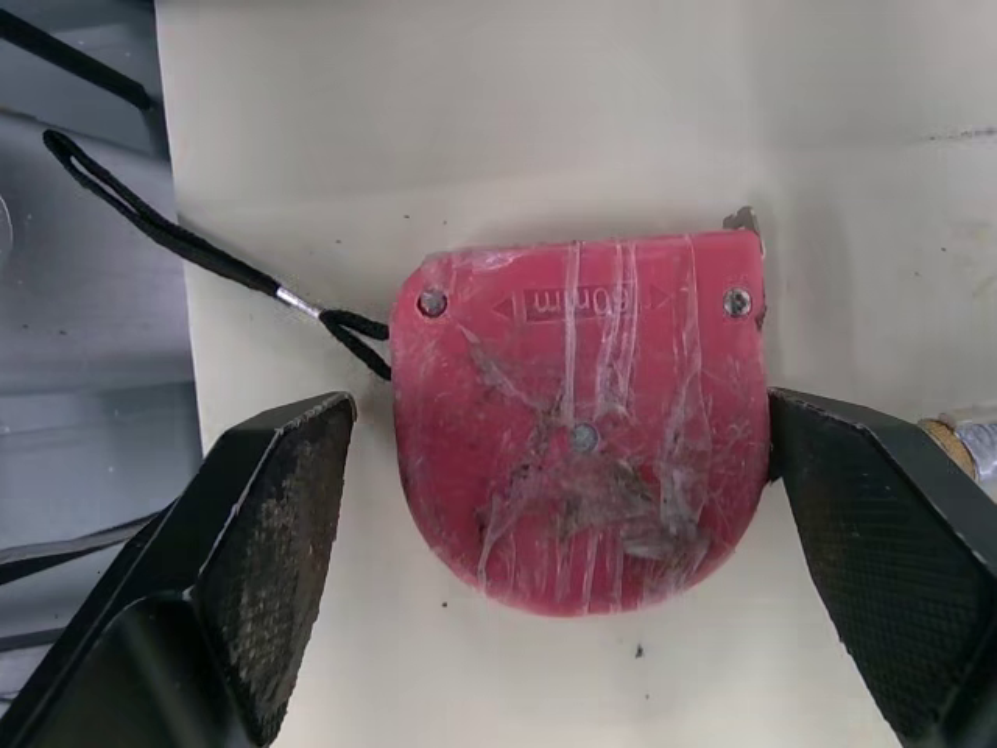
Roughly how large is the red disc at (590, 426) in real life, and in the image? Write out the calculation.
True span ≈ 5.4 cm
Edge pixels: (398, 440), (766, 414)
Span in the image = √((766 − 398)² + (440 − 414)²) = 369 px
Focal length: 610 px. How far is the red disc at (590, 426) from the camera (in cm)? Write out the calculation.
Distance = focal length × true span ÷ span in the image = 610 × 5.4 ÷ 369 = 8.9 cm
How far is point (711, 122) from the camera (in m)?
0.105
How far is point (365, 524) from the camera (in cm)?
10.1
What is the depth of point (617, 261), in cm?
8.8
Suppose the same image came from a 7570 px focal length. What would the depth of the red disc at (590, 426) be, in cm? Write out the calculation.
Distance = focal length × true span ÷ span in the image = 7570 × 5.4 ÷ 369 = 110.8 cm
